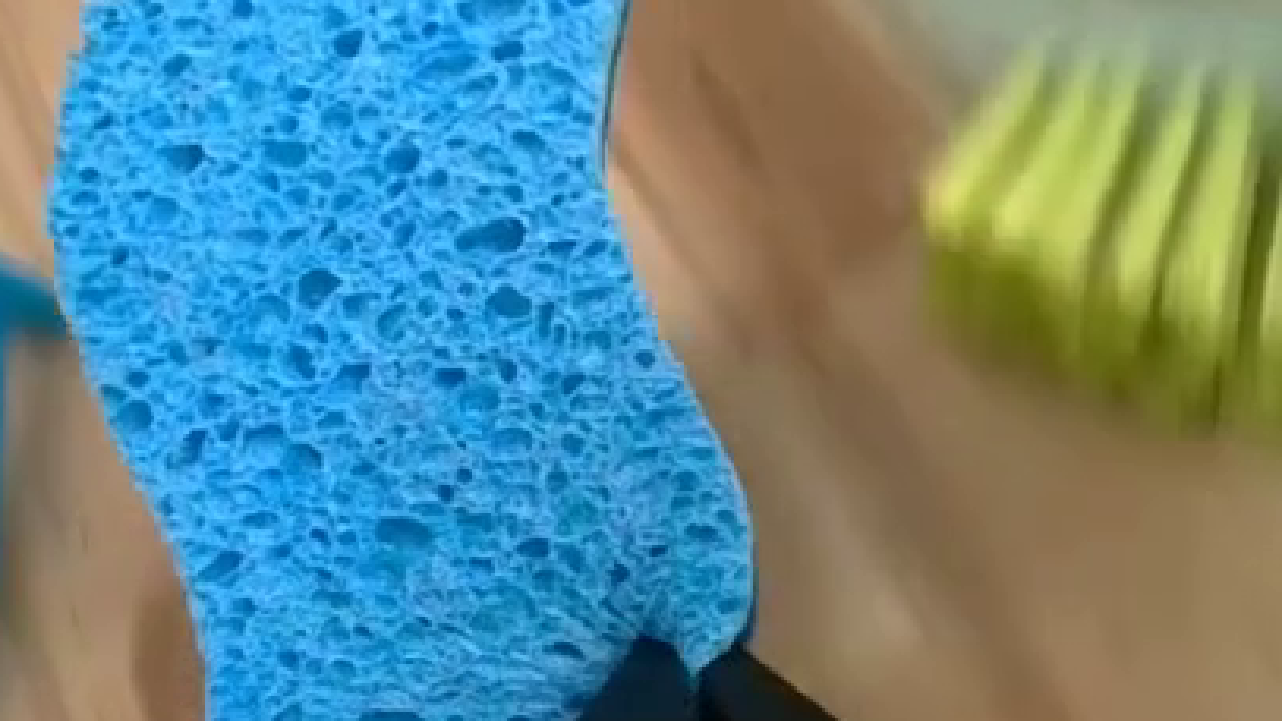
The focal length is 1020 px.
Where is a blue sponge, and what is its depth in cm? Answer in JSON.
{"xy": [411, 429], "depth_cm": 11.3}
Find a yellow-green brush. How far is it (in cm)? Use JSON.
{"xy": [1144, 247], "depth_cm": 11.1}
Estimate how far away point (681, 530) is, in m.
0.108
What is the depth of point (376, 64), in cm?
11.8
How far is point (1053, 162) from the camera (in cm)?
11.7
